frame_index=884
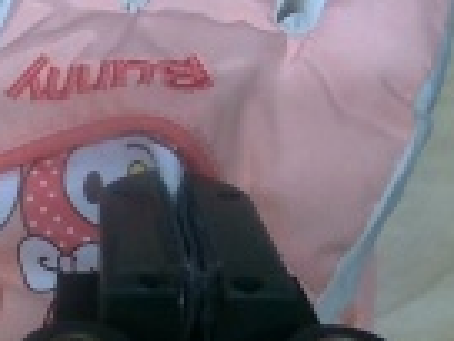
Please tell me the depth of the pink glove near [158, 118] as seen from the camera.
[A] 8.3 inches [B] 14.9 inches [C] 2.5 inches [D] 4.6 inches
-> D
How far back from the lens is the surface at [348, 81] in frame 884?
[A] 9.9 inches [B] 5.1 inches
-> B
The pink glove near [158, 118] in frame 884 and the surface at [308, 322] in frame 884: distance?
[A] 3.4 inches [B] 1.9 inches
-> B
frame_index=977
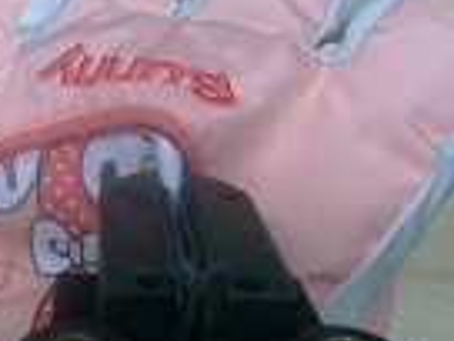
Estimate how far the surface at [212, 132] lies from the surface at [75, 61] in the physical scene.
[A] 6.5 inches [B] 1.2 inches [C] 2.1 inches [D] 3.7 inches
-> B
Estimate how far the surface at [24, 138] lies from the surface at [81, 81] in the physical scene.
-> 0.6 inches
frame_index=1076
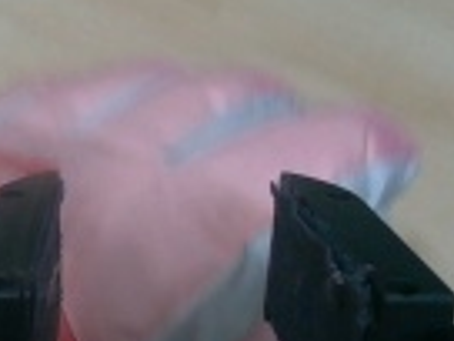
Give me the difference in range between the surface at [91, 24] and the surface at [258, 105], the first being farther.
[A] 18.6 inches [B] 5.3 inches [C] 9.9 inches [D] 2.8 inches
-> B
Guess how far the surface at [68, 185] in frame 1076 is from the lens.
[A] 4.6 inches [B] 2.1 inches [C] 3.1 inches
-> A
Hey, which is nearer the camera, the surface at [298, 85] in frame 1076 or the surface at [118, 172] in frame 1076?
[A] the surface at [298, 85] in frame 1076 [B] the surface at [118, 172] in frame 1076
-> B
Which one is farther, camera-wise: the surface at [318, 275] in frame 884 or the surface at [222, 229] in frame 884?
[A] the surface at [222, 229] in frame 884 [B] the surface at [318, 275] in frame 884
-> B
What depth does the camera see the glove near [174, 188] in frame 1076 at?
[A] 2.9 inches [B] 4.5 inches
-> B
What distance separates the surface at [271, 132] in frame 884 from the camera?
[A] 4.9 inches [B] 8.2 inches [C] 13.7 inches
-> A
